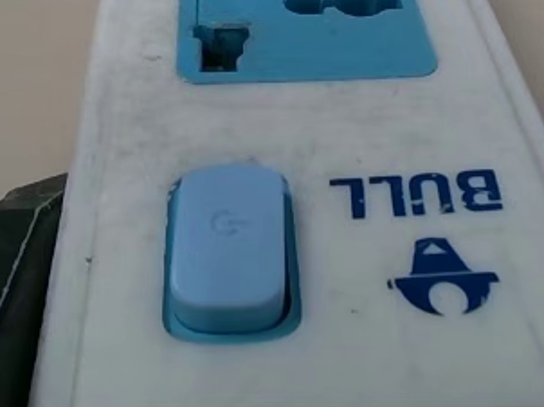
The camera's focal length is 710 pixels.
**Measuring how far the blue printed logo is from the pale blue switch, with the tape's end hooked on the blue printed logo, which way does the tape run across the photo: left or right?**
Left

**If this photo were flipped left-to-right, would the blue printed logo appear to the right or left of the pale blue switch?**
Left

